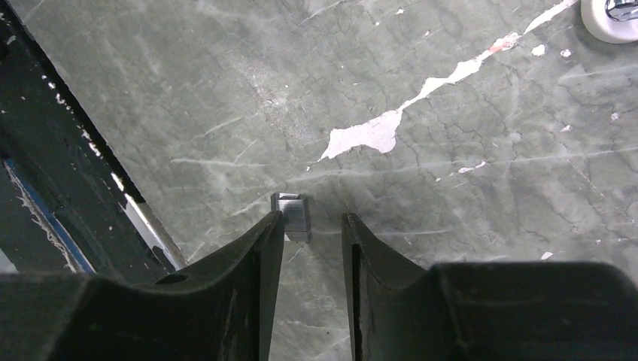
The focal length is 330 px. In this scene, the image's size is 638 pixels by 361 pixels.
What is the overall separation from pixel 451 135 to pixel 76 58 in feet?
0.625

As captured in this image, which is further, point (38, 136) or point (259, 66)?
point (38, 136)

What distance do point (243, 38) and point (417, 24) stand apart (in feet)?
0.242

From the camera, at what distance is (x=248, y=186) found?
0.532ft

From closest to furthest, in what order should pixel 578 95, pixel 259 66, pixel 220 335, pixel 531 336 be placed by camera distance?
pixel 531 336
pixel 220 335
pixel 578 95
pixel 259 66

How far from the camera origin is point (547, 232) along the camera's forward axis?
13.2cm

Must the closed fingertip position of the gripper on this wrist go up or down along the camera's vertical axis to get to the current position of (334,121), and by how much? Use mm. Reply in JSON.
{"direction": "up", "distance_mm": 44}

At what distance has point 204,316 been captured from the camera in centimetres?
5.4

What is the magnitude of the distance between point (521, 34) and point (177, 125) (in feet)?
0.509

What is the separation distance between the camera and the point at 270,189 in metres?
0.159

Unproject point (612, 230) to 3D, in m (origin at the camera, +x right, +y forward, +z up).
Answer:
(0.112, 0.126, -0.020)

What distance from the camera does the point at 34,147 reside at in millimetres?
192

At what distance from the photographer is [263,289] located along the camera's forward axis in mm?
101

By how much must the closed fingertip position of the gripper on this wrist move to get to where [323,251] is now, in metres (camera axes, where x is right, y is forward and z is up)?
(0.005, 0.011, -0.017)

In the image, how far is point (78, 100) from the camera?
17.6 cm

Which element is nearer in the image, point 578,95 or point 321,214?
point 578,95

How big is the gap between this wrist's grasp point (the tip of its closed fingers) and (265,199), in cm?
2.8

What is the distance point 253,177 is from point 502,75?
0.377 ft

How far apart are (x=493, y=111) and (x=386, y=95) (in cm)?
4.2

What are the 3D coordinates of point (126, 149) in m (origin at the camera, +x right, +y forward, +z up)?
(-0.108, 0.176, 0.016)

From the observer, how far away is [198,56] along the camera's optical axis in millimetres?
151

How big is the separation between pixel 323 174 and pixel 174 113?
0.269ft

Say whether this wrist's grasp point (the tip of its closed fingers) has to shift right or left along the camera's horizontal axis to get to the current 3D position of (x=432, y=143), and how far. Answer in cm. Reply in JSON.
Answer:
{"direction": "right", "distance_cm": 5.0}

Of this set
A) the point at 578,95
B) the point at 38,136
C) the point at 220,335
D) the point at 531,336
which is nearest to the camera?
the point at 531,336

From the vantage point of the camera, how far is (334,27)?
5.22 inches

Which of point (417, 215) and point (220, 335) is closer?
point (220, 335)

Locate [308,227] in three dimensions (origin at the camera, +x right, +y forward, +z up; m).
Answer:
(-0.008, 0.157, -0.023)
